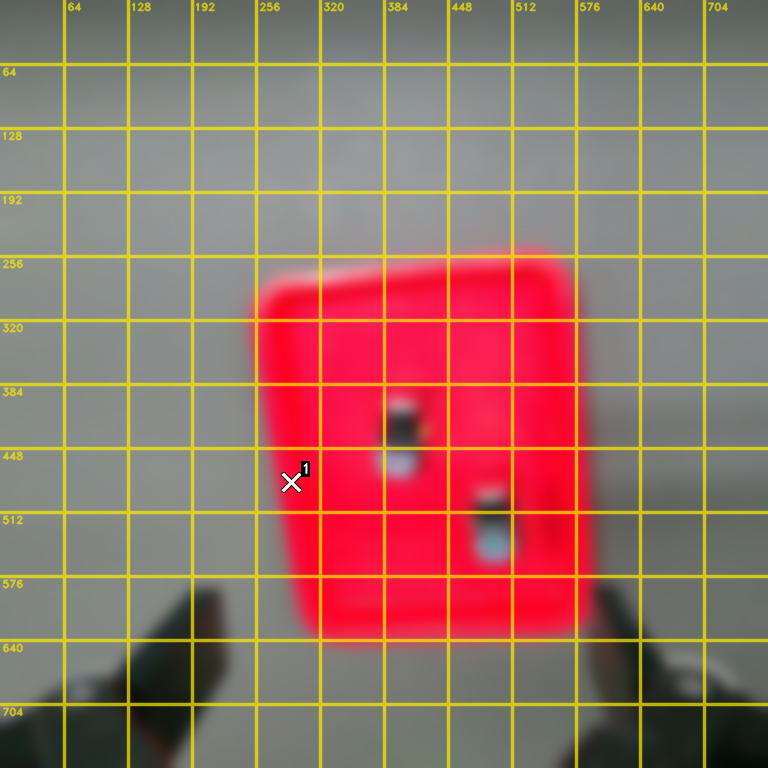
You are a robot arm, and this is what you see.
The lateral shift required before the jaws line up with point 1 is 128 millimeters left.
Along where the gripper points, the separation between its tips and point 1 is 379 millimeters.
